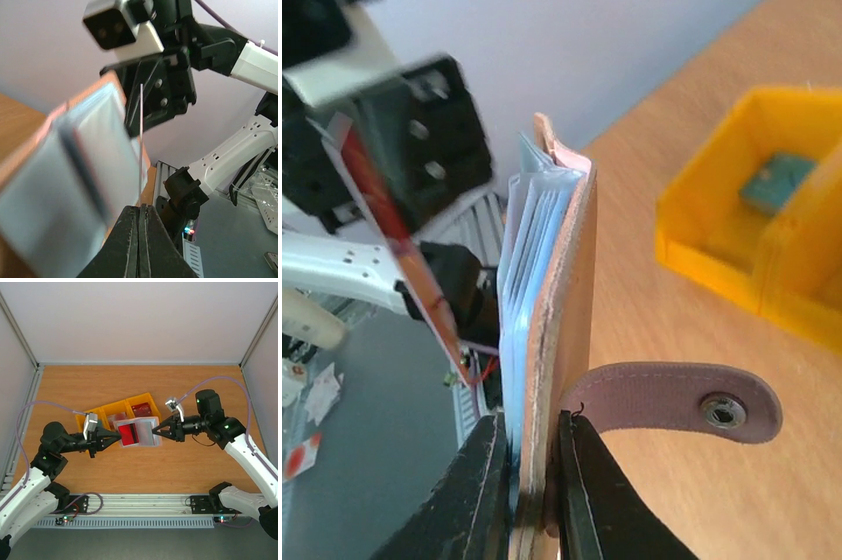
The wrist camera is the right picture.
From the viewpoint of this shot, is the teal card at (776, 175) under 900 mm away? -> yes
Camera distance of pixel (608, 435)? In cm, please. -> approximately 41.6 cm
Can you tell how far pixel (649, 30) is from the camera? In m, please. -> approximately 0.690 m
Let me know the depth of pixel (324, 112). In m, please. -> approximately 0.195 m
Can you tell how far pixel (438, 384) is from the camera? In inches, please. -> approximately 23.3 in
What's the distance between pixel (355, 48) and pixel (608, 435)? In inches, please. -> approximately 13.9 in
